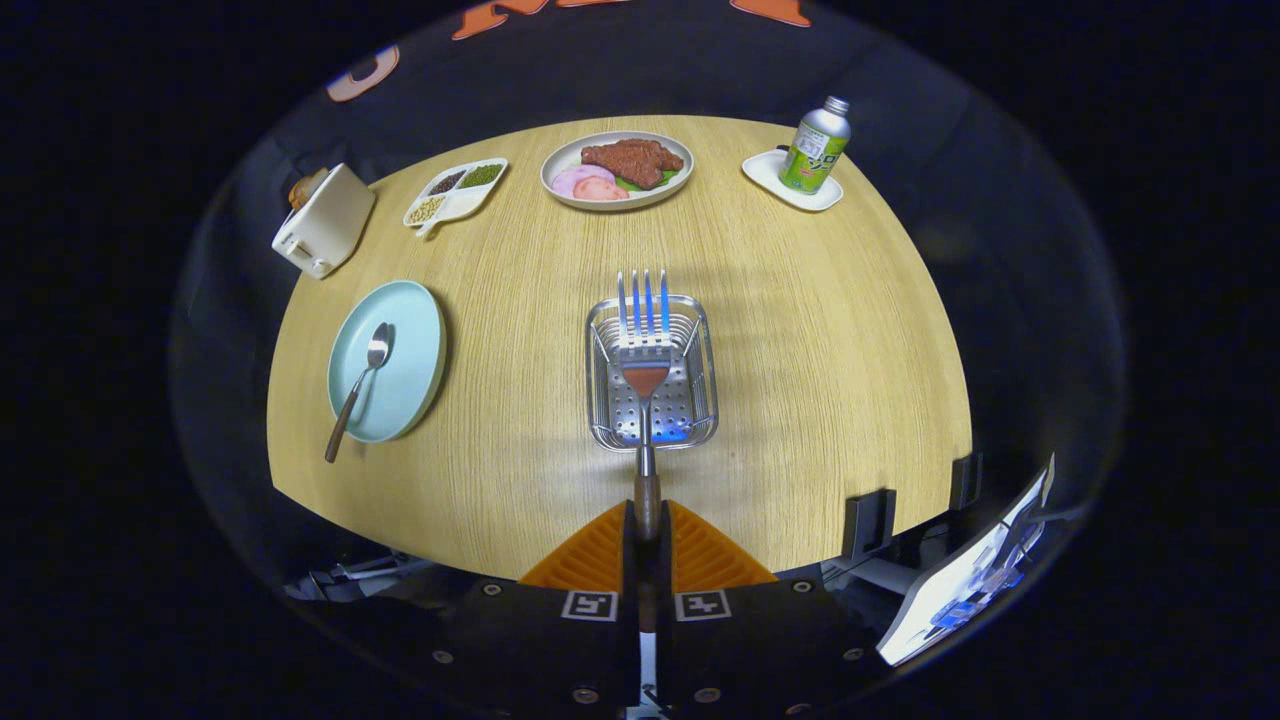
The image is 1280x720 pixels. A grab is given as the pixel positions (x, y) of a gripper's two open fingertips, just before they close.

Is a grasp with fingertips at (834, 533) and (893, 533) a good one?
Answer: Yes

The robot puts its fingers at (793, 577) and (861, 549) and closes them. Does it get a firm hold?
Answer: No

